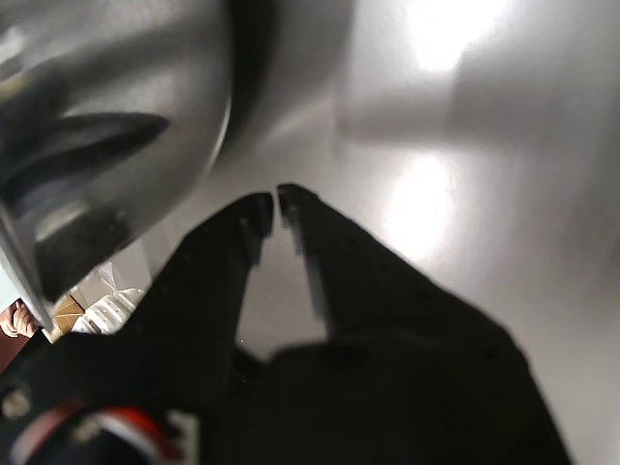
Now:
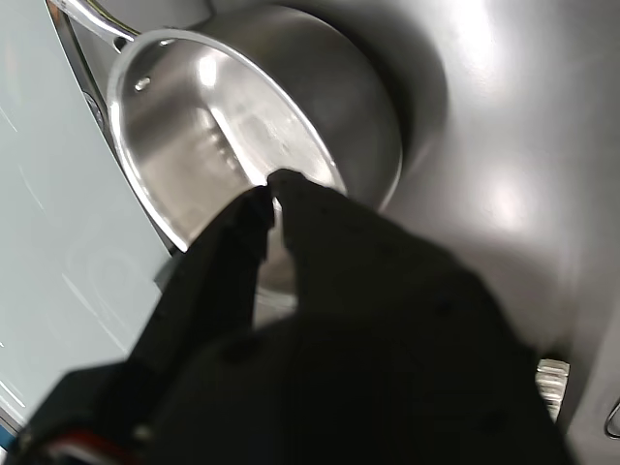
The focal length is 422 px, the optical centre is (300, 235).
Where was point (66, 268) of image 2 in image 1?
out of view
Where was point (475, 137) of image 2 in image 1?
[375, 123]
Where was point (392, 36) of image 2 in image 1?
out of view
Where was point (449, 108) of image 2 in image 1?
[338, 51]
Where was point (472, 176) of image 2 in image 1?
[349, 193]
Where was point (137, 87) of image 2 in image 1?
out of view
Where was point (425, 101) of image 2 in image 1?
[295, 27]
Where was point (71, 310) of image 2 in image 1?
out of view
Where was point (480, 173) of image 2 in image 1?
[365, 193]
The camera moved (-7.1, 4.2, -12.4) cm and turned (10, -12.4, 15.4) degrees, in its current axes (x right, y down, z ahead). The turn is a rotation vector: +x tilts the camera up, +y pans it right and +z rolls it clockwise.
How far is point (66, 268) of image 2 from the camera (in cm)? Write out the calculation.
In image 1: out of view, so can't triangulate
Depth by eye ≈ 47.4 cm
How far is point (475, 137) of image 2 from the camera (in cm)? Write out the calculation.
In image 1: (375, 123)
Lens distortion: too large to triangulate
Depth by eye ≈ 24.5 cm
